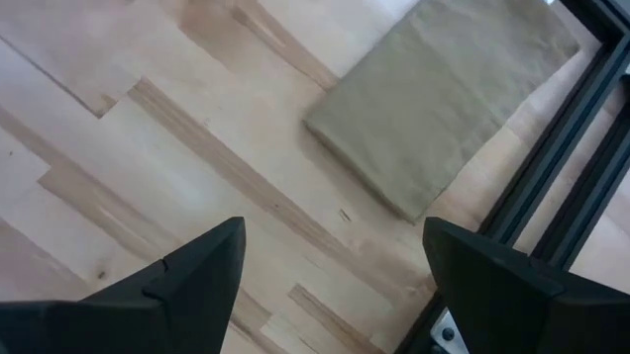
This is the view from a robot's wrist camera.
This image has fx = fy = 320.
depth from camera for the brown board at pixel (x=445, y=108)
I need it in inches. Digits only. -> 10.6
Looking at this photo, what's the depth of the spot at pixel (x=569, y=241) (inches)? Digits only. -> 10.8
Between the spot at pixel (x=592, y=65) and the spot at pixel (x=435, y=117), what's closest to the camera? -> spot at pixel (x=435, y=117)
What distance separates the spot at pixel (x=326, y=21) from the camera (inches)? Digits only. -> 10.4
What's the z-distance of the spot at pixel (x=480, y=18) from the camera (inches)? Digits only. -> 11.2
